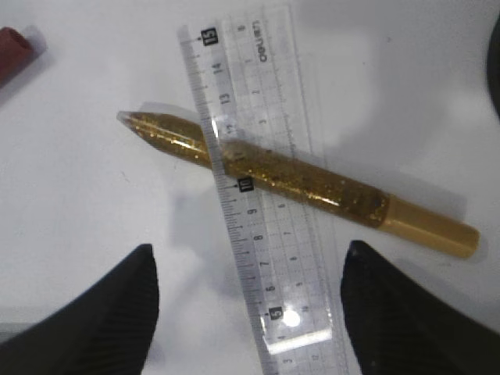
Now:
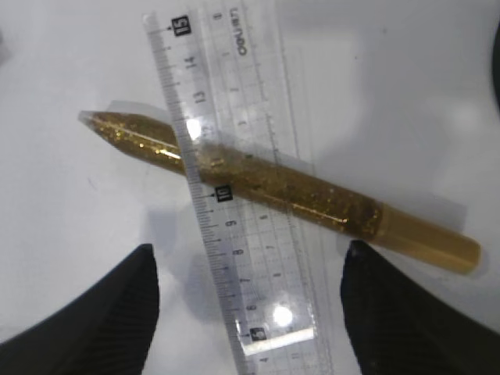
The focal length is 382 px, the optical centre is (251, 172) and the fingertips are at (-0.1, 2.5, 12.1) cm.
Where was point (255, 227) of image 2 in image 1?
[274, 215]
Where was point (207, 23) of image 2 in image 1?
[232, 33]
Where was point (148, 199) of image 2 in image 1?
[176, 190]
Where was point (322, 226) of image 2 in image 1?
[334, 215]
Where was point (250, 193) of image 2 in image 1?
[269, 184]
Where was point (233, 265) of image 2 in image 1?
[254, 249]
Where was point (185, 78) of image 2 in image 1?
[212, 82]
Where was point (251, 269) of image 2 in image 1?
[270, 253]
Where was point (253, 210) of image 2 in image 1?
[272, 200]
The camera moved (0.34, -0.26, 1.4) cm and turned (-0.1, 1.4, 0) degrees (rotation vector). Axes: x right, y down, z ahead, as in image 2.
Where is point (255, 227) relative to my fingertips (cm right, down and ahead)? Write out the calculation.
In image 1: (274, 215)
Lens distortion: small
Corrected for the turn = (274, 215) rotated by (0.1, -1.4, 0) degrees = (265, 214)
Disparity in y = 214 − 227 = -13 px
Pixels from centre = 214 − 172 = 42 px
Depth = (focal length × move down − pixels from centre × move ahead) ÷ disparity = (382 × (-0.26) − 42 × 1.4) ÷ (-13) = (-99.32 − 58.8) ÷ (-13) = -158.12 ÷ (-13) = 12.2 cm
Right of the camera = (x − centre x) × depth ÷ focal length = (255 − 251) × 12.2 ÷ 382 = 0.1 cm
Down from the camera = (y − centre y) × depth ÷ focal length = (227 − 172) × 12.2 ÷ 382 = 1.8 cm
Offset = (right, down, depth) − fingertips = (0.1, 1.8, 12.2) − (-0.1, 2.5, 12.1) = (0.2, -0.7, 0.1) cm
If I closed now, would that point be between the fingertips? yes
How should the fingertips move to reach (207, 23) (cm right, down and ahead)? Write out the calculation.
In image 1: (232, 33)
Lens distortion: small
Corrected for the turn = (232, 33) rotated by (0.1, -1.4, 0) degrees = (223, 32)
Disparity in x = 223 − 207 = 16 px
Pixels from centre = 223 − 251 = -28 px
Depth = (focal length × move right − pixels from centre × move ahead) ÷ disparity = (382 × 0.34 − (-28) × 1.4) ÷ 16 = (129.88 − (-39.2)) ÷ 16 = 169.08 ÷ 16 = 10.6 cm
Right of the camera = (x − centre x) × depth ÷ focal length = (207 − 251) × 10.6 ÷ 382 = -1.2 cm
Down from the camera = (y − centre y) × depth ÷ focal length = (23 − 172) × 10.6 ÷ 382 = -4.1 cm
Offset = (right, down, depth) − fingertips = (-1.2, -4.1, 10.6) − (-0.1, 2.5, 12.1) = (-1.1, -6.6, -1.5) cm
If I closed now, would that point be between the fingertips? no
